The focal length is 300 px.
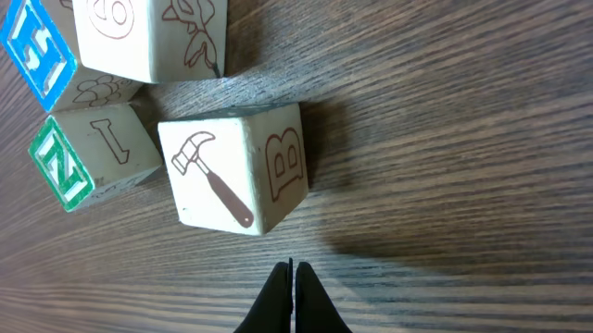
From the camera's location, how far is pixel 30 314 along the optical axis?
280 millimetres

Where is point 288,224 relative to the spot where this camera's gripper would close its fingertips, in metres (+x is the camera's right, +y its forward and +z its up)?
(-0.002, 0.014, 0.014)

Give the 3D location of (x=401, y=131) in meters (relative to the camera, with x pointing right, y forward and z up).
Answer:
(0.029, 0.081, 0.009)

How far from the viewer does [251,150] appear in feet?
0.228

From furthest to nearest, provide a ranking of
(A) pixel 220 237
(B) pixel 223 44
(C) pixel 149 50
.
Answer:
1. (A) pixel 220 237
2. (B) pixel 223 44
3. (C) pixel 149 50

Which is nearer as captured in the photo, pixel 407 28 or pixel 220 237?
pixel 407 28

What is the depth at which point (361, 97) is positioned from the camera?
8.3 centimetres

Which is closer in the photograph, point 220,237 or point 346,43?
point 346,43

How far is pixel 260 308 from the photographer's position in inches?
2.51

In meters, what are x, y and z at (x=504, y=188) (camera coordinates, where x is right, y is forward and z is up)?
(0.053, 0.075, -0.006)

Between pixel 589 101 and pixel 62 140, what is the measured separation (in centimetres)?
14.8

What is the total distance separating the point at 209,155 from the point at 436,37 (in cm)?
6.2

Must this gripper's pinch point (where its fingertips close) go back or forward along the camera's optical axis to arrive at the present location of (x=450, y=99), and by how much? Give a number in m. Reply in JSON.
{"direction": "back", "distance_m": 0.021}

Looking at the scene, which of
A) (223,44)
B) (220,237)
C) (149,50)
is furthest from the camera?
(220,237)

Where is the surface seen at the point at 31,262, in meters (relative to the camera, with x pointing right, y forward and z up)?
(-0.208, 0.235, -0.076)

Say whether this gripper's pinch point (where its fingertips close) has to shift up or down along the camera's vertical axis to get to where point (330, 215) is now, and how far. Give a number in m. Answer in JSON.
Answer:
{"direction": "up", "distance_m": 0.019}

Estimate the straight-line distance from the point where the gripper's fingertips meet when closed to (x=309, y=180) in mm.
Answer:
31

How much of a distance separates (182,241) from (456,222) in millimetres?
115

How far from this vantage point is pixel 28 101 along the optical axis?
16.2cm

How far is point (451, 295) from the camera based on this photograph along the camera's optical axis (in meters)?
0.089

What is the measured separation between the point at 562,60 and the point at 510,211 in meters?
0.036

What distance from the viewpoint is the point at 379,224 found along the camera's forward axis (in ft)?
0.304

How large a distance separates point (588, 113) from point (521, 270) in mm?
42

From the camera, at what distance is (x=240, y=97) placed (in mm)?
101

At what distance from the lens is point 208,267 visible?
137mm

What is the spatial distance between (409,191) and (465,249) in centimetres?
2.2

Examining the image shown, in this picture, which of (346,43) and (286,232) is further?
(286,232)
